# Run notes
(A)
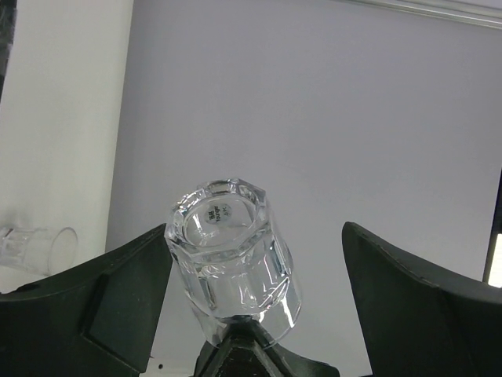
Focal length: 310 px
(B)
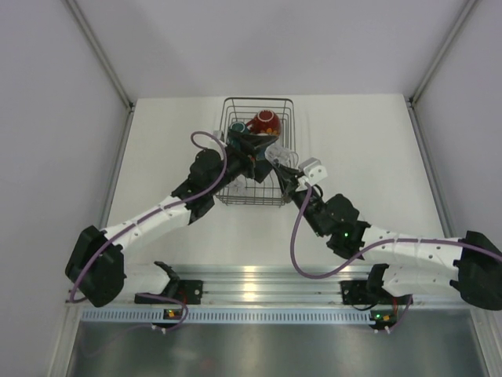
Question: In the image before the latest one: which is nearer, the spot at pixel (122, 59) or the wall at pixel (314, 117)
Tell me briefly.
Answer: The spot at pixel (122, 59).

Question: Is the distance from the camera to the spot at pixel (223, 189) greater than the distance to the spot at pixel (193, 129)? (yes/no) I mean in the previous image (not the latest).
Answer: no

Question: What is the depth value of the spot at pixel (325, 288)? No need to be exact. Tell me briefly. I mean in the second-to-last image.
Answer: Looks like 75 centimetres.

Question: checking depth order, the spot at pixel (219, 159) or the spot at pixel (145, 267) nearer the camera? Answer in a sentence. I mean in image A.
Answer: Pretty sure it's the spot at pixel (145, 267).

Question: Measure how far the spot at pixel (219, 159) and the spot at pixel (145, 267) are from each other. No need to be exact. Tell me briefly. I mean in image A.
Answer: Best guess: 62 centimetres.

